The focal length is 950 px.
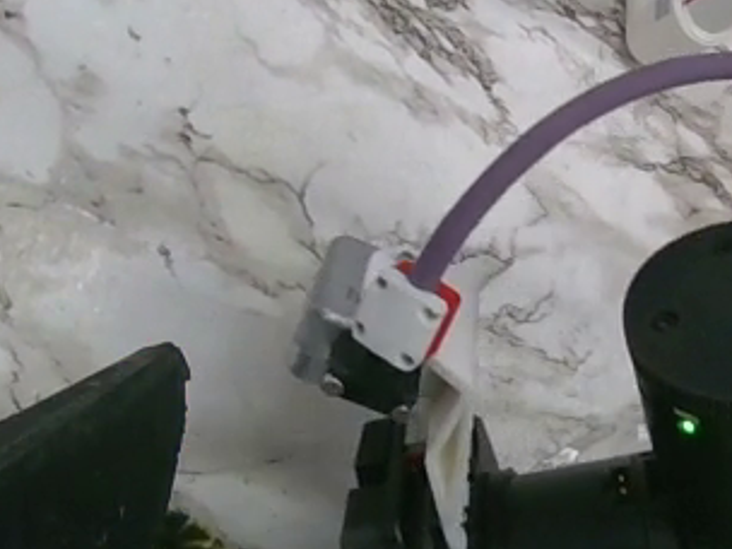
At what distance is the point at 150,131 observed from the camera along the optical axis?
361mm

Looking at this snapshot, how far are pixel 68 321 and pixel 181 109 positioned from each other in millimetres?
87

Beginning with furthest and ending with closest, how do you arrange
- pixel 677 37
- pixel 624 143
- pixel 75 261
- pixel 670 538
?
1. pixel 624 143
2. pixel 677 37
3. pixel 75 261
4. pixel 670 538

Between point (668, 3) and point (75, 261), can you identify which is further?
point (668, 3)

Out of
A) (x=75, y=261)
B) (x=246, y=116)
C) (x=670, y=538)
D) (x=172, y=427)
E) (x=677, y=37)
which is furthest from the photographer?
(x=677, y=37)

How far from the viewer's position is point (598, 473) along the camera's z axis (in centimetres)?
26.9

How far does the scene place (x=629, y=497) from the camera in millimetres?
257

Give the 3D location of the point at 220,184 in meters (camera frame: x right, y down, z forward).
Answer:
(-0.054, -0.034, 0.367)

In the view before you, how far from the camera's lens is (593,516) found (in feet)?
0.846

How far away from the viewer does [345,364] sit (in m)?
0.237

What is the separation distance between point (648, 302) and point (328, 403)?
0.587ft

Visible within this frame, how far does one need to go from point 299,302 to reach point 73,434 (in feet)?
0.831

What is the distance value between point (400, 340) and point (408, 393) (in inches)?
0.63

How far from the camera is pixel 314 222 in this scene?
1.237 ft

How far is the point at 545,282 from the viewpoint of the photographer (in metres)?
0.409

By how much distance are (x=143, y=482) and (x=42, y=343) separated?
0.706 feet

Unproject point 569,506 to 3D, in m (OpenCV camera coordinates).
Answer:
(0.057, 0.066, 0.262)

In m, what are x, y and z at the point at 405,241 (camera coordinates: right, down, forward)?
(0.017, -0.013, 0.389)

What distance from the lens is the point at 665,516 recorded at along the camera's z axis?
250 mm

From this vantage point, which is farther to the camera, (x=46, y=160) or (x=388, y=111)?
(x=388, y=111)

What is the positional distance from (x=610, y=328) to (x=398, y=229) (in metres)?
0.109

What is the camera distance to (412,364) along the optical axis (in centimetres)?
23.4

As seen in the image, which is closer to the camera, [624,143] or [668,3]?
[668,3]
